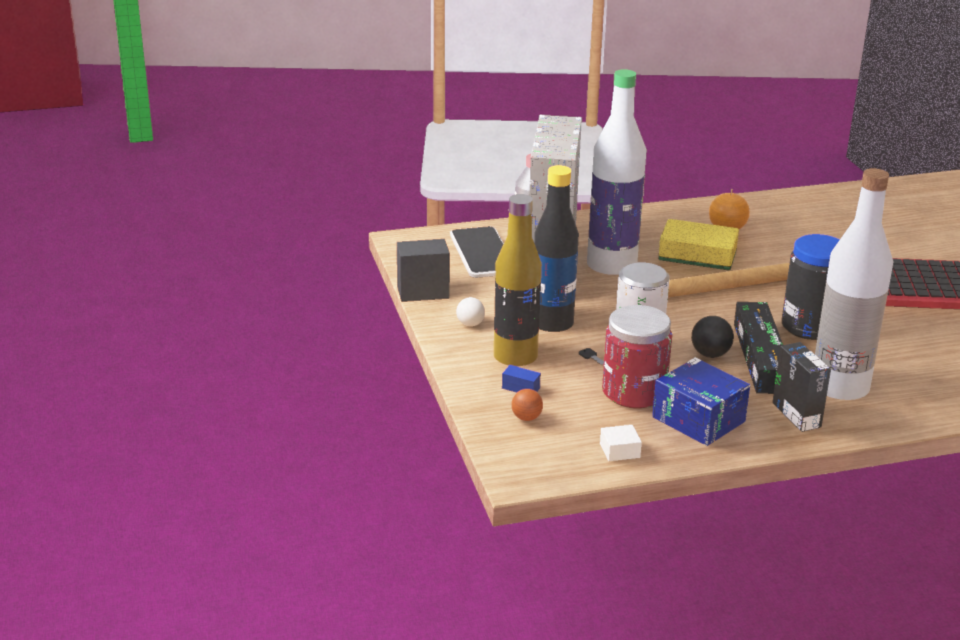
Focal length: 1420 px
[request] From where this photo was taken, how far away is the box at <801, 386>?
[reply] 175 centimeters.
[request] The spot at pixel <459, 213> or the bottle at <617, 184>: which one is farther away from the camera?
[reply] The spot at pixel <459, 213>.
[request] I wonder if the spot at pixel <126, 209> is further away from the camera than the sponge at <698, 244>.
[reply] Yes.
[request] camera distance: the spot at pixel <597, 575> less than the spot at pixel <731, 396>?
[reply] No.
